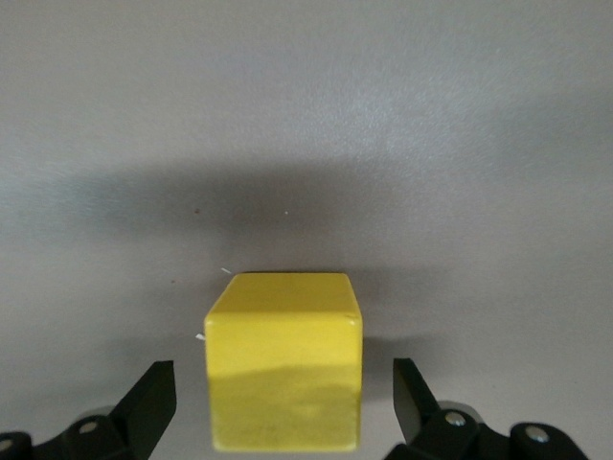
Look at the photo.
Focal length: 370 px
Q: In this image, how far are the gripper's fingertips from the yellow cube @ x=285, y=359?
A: about 47 mm
